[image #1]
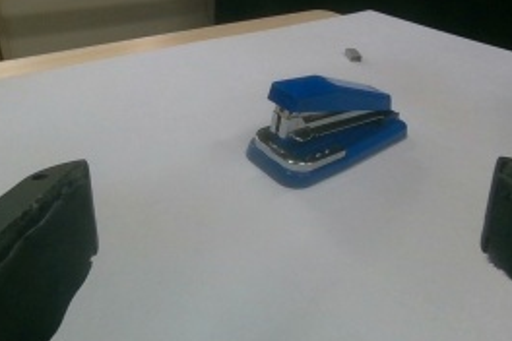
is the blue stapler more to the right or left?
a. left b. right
b
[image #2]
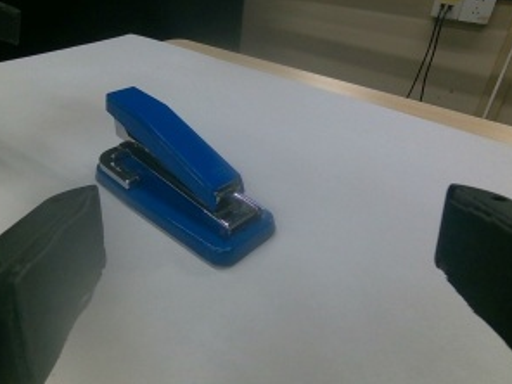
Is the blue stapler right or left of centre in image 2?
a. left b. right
a
